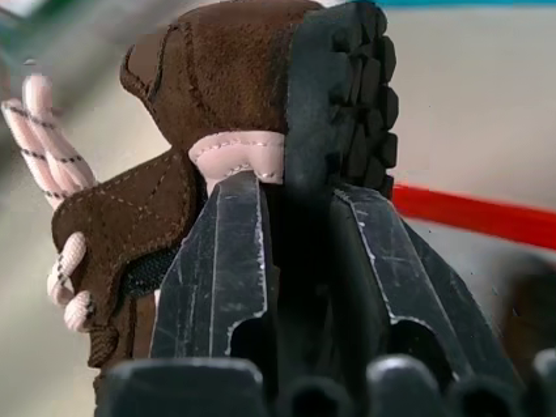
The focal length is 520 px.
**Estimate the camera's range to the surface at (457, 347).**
~6.5 centimeters

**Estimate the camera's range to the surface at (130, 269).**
~12.6 centimeters

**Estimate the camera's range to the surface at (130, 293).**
~12.7 centimeters

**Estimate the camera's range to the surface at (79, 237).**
~13.4 centimeters

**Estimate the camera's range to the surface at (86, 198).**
~13.3 centimeters

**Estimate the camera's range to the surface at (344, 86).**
~10.5 centimeters

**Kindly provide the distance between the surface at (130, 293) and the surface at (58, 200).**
~4.0 centimeters

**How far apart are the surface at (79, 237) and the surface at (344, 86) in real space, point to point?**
~7.8 centimeters

